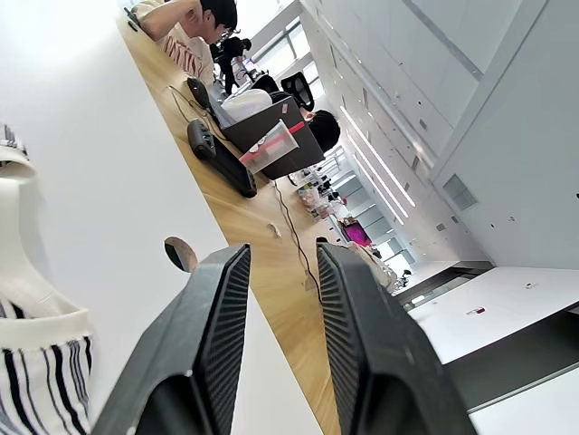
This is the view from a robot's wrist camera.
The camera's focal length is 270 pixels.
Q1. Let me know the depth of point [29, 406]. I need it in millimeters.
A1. 133

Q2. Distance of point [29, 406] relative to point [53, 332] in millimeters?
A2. 39

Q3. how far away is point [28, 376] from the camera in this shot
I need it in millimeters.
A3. 140

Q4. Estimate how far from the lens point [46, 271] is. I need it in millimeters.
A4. 182

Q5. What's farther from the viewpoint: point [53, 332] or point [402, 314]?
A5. point [53, 332]

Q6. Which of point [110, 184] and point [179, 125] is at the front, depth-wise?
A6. point [110, 184]

